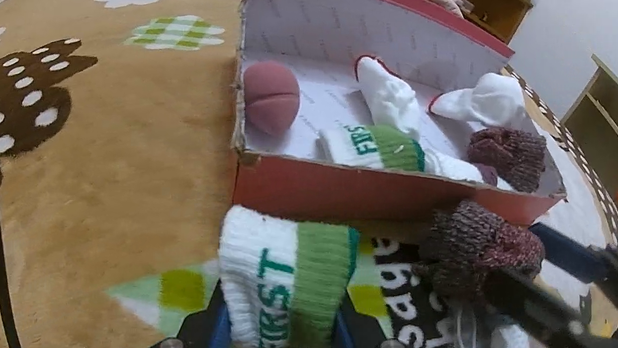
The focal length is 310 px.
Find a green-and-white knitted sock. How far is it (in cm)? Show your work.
Location: (286, 273)
Edge pixels: (220, 273), (342, 297)
Size in pixels = sqrt((342 - 220)^2 + (297 - 273)^2) = 124 px
Real size ≈ 4.2 cm
Depth = focal length * real size / size in pixels = 310 * 4.2 / 124 = 10.5 cm
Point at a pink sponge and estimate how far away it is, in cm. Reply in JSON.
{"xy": [269, 84], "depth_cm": 17.1}
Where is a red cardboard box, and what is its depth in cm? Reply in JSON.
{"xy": [311, 18], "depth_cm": 21.8}
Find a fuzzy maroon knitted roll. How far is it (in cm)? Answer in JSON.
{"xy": [515, 152], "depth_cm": 18.2}
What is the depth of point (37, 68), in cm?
20.6
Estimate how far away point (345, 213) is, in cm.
16.8
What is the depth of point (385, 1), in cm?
20.1
